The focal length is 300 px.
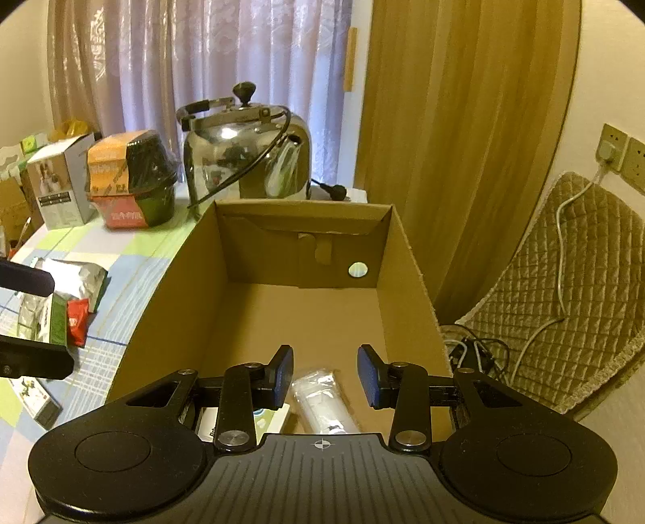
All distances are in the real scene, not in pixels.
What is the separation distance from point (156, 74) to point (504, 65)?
1442 mm

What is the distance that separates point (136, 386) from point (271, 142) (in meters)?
0.350

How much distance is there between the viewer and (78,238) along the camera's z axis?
471 mm

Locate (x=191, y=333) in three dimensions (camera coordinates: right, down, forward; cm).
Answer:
(-13.0, 5.3, 27.7)

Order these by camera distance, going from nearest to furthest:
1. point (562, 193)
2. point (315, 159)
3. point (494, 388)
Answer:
point (494, 388) → point (562, 193) → point (315, 159)

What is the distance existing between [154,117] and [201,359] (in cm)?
145.1

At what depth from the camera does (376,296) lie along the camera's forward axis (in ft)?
1.313

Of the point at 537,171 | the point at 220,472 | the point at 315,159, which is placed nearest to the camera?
the point at 220,472

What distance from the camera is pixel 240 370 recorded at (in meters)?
0.096

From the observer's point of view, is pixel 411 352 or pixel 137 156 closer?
pixel 411 352

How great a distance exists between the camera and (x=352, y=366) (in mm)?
320

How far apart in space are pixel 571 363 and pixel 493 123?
0.516 metres

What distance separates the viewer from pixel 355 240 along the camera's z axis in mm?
357

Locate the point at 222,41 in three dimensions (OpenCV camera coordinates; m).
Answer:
(-0.462, -1.098, 1.012)

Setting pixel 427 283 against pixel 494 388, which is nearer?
pixel 494 388

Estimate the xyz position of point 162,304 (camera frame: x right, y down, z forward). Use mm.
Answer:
(-129, 20, 218)

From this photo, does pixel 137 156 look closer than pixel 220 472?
No

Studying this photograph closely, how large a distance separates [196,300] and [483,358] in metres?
0.685

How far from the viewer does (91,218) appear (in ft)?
1.714

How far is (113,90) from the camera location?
3.515ft

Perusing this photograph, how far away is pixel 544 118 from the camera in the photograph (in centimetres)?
48.4

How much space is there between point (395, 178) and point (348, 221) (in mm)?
358

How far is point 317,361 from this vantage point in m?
0.324
